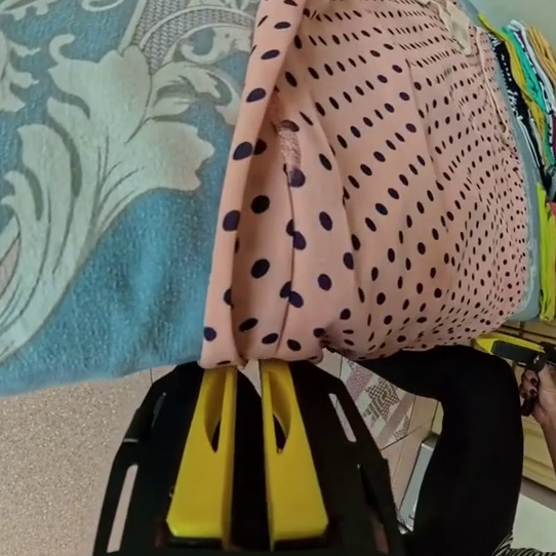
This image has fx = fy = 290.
The nearer to the camera, of the point at (284, 300) and the point at (160, 264), is the point at (160, 264).
When the point at (35, 317) and the point at (311, 150) are compared by distance to the camera, the closer is the point at (35, 317).
Measured point to point, the point at (284, 300) and the point at (324, 272) are 1.0 inches apart.
The real-world distance between the point at (273, 186) and the point at (311, 150) is approximately 1.2 inches.
distance from the point at (182, 130) to the point at (160, 264) is roughly 2.6 inches
In this image, the depth of the point at (182, 130) is roughly 5.1 inches.
The point at (273, 186) sits 5.6 inches from the camera.
